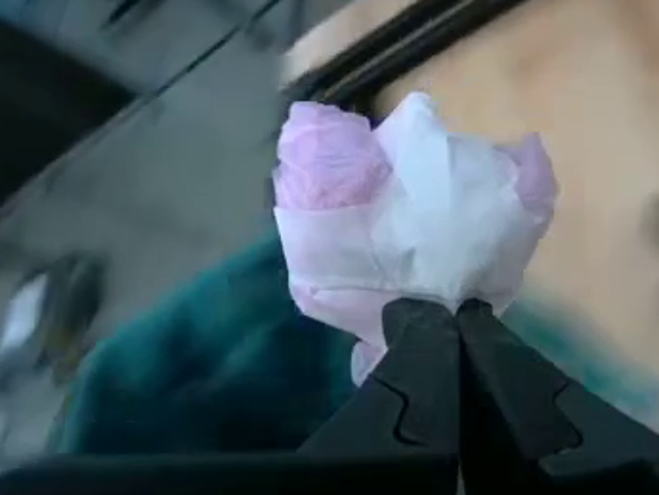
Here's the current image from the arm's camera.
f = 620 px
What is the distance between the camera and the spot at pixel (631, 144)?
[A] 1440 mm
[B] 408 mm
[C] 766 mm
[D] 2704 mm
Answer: B
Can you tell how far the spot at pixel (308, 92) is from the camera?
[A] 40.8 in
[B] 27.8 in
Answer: B
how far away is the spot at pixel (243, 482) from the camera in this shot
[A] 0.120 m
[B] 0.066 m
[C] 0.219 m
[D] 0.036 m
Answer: D
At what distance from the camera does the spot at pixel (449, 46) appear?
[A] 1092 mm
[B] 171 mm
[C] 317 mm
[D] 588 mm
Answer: D
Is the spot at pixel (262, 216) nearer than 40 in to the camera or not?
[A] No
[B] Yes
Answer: A
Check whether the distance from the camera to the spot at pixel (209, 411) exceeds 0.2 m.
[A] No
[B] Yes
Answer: B
